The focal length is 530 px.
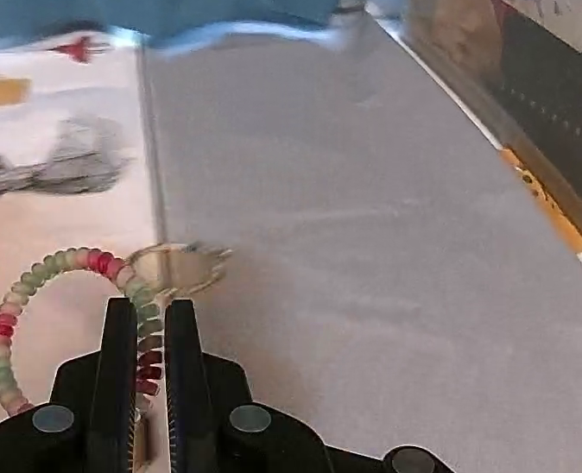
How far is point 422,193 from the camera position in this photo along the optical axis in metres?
0.45

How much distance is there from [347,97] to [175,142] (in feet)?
0.66

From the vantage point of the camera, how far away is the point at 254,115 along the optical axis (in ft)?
1.66

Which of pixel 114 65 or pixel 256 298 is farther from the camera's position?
pixel 114 65

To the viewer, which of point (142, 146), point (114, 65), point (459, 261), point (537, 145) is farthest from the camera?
point (114, 65)

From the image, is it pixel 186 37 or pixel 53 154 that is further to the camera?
pixel 186 37

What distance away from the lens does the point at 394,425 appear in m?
0.30

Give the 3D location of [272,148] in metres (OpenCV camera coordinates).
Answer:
(-0.016, -0.078, 0.469)

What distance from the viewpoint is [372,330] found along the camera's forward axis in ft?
1.12

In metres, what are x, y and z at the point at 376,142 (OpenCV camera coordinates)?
(0.083, -0.085, 0.496)

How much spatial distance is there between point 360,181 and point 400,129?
0.10 meters

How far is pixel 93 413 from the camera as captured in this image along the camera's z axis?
0.07 metres

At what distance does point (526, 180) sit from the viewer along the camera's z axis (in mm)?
488

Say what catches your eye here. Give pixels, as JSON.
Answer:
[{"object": "wire ring", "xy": [183, 268]}]

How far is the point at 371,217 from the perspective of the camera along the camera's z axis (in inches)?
16.58

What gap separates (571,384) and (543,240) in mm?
140

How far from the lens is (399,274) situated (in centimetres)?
38.1

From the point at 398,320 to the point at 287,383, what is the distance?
0.300 feet
